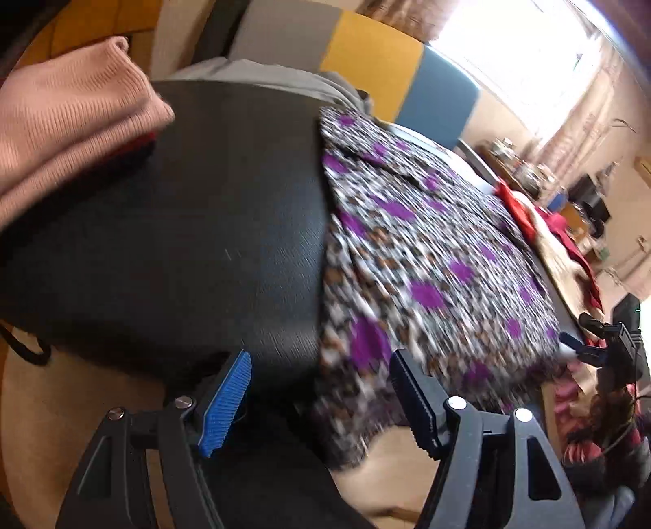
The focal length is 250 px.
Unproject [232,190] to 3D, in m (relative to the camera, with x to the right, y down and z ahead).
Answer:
(-0.072, -0.076, 0.189)

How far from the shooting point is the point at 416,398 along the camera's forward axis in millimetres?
77

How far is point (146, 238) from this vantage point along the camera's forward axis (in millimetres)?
138

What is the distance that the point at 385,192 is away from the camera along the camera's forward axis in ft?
0.819

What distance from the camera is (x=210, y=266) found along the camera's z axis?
5.67 inches

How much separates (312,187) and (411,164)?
185 mm

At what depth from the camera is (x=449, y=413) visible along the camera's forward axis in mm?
65

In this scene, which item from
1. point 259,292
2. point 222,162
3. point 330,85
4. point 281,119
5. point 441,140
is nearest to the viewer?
point 259,292

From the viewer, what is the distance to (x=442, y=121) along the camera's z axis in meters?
0.934

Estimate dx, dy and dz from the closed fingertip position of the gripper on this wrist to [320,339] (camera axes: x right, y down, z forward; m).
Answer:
(0.001, -0.002, 0.012)

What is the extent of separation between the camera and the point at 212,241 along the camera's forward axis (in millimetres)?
154

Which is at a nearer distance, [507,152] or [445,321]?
[445,321]

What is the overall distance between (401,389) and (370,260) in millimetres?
111

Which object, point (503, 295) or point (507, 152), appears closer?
point (503, 295)

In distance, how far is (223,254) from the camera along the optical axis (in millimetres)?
152

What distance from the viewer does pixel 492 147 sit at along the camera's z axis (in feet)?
3.950

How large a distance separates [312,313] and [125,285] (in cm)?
11.7

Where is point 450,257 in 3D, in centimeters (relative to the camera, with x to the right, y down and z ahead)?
(13.1, -2.5, 22.7)

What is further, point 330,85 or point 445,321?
point 330,85

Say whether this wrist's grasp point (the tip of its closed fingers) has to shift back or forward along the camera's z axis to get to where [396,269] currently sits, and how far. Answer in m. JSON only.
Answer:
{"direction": "forward", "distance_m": 0.057}

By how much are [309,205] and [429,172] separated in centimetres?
23.5

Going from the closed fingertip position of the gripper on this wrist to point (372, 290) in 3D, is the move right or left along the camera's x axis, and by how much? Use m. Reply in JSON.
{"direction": "right", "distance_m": 0.036}

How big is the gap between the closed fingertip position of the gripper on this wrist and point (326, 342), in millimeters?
12

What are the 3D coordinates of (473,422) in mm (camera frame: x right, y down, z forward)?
(47, 43, 57)

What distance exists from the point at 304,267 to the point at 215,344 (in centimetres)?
7.8

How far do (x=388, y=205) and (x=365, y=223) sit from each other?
0.167 feet

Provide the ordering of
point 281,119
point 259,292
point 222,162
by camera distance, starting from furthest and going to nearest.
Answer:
point 281,119 > point 222,162 > point 259,292
